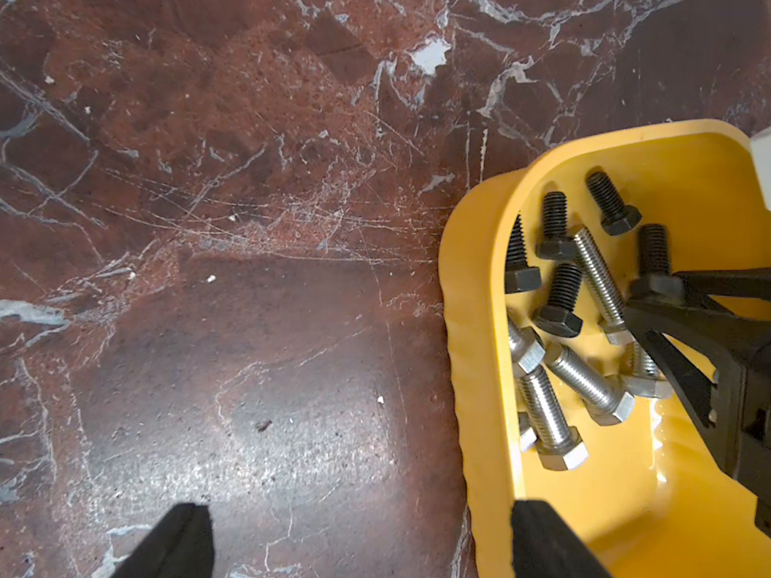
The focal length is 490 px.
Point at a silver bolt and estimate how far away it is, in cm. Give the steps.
Pixel: (589, 256)
Opposite edges: (581, 228), (623, 344)
Size in the image = sqrt((623 - 581)^2 + (344 - 228)^2) = 123 px
Real size: about 6.7 cm
Distance = focal length * real size / size in the image = 490 * 6.7 / 123 = 26.7 cm
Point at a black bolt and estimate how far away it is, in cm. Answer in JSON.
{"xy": [618, 213], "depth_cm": 26.6}
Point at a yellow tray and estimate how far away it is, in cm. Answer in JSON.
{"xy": [652, 505], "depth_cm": 29.9}
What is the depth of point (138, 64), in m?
0.194
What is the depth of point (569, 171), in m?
0.266
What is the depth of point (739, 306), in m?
0.250
